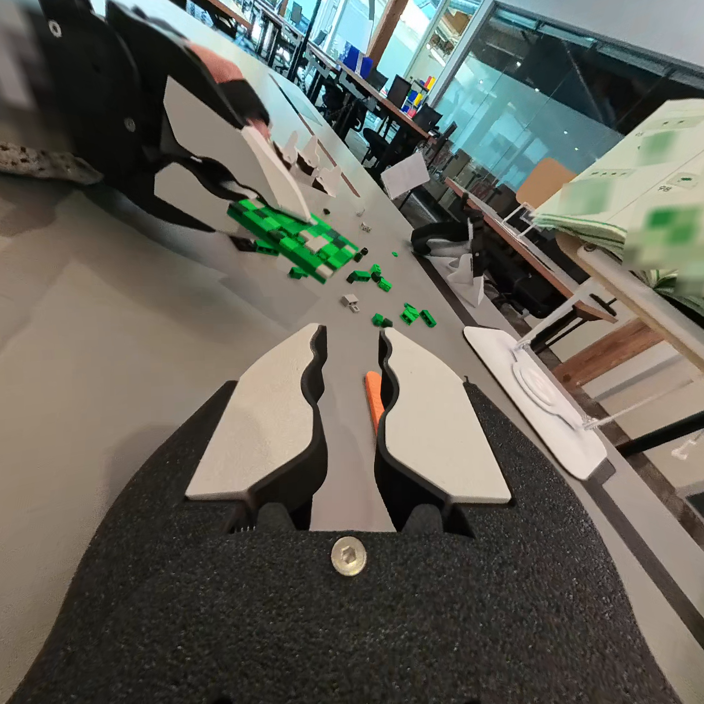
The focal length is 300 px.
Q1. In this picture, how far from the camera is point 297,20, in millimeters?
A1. ~4613 mm

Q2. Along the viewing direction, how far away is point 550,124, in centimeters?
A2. ~363.5 cm

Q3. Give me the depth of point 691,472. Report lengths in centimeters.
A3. ~259.2 cm

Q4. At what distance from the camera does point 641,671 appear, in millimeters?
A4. ~41 mm

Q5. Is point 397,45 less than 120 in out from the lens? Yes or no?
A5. No

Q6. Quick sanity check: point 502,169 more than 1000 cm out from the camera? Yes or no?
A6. No

